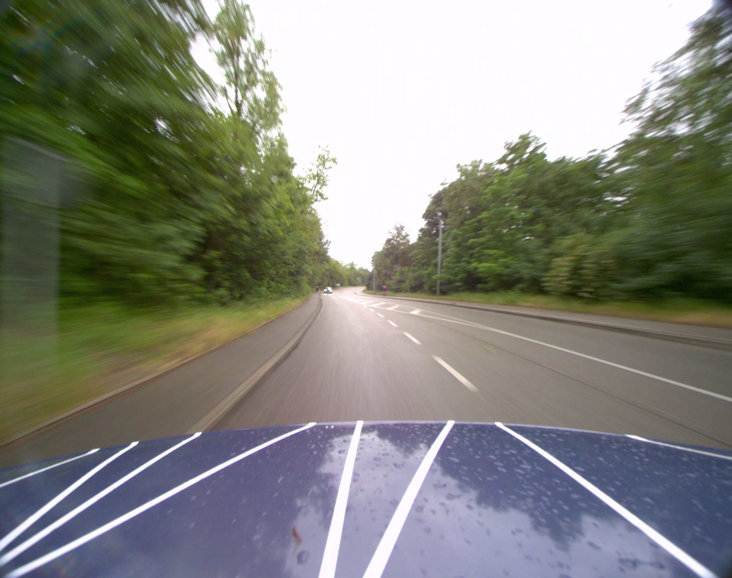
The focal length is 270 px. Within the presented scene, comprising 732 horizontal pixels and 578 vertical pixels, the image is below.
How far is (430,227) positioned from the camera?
138 feet

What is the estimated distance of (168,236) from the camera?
6.26m

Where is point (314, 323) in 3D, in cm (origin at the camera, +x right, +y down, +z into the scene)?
(-230, 151, 1189)

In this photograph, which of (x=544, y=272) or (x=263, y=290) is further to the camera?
(x=544, y=272)

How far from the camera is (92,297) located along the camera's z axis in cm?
570

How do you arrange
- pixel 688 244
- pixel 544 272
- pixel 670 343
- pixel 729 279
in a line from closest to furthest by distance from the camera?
pixel 670 343
pixel 729 279
pixel 688 244
pixel 544 272

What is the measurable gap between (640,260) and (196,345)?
1582 centimetres

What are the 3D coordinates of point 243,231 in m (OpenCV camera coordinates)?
(-4.08, -1.92, 8.91)

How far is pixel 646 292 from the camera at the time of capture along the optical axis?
11314 mm

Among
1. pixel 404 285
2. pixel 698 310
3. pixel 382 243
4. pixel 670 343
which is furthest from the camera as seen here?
pixel 382 243

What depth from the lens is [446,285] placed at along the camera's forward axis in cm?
2842

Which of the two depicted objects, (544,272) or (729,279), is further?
(544,272)

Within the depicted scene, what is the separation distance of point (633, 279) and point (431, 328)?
9.17 m

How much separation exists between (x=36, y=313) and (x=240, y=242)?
208 inches

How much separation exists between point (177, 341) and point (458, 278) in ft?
80.8

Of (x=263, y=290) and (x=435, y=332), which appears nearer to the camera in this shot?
(x=435, y=332)

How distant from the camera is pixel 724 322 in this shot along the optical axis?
812 centimetres

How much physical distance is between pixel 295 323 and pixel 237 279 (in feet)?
10.1

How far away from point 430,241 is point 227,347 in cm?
3610

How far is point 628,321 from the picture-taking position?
10.0 meters

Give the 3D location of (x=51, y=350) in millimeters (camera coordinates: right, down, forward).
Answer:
(-4438, 870, 3717)

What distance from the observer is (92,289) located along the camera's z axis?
5.78 metres

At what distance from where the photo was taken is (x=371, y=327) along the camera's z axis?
414 inches
